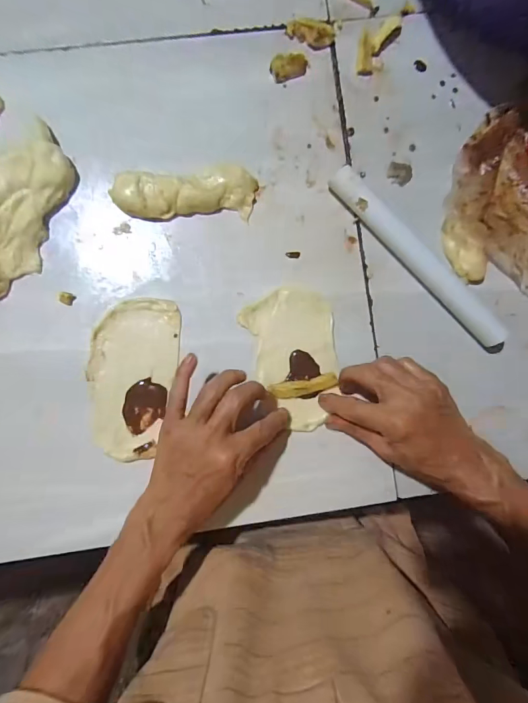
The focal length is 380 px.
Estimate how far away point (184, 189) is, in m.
0.36
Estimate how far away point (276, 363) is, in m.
0.38
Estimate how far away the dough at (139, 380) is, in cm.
37.4
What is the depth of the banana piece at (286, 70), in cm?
38.6
